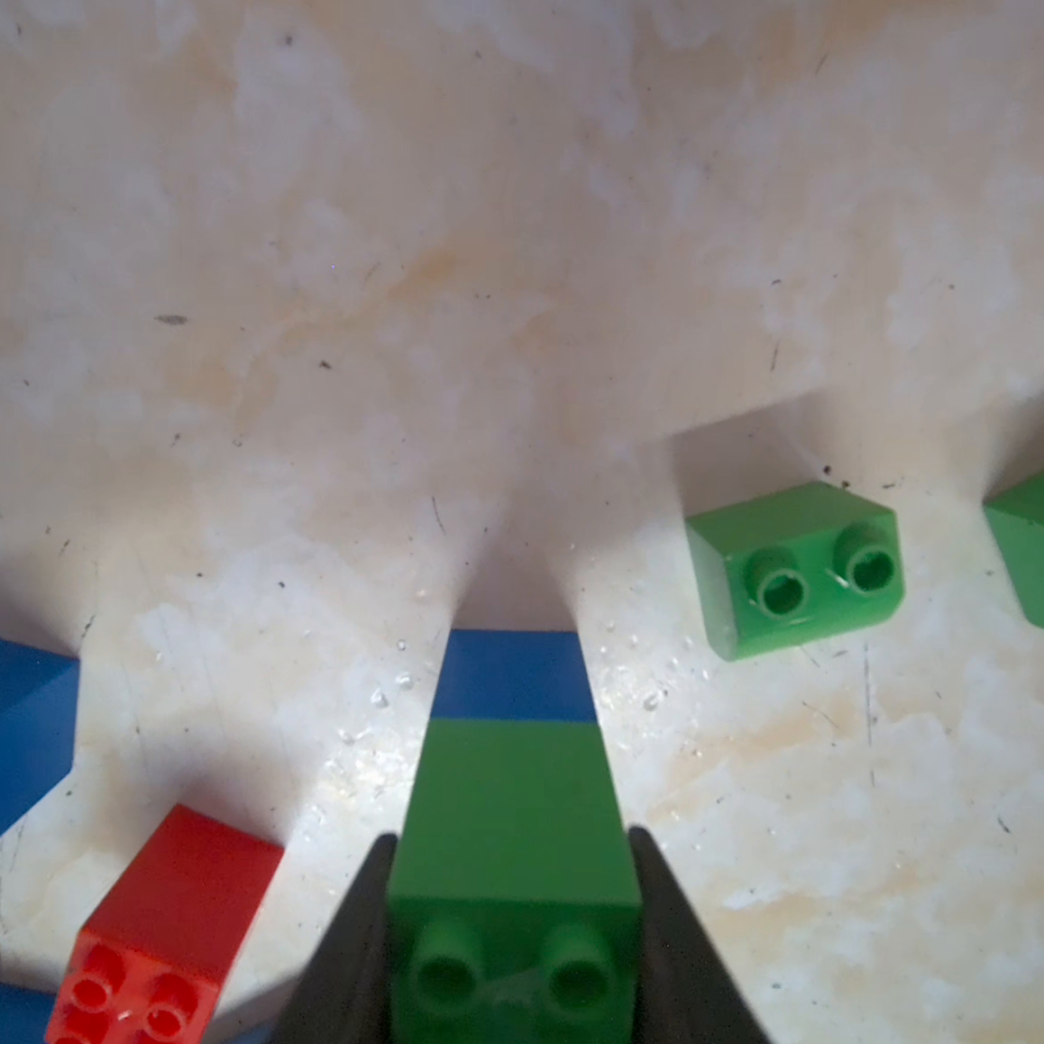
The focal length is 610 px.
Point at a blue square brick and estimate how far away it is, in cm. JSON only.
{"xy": [513, 673], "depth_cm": 12.6}
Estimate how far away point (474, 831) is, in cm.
8.3
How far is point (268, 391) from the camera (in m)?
0.136
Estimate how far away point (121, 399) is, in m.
0.137
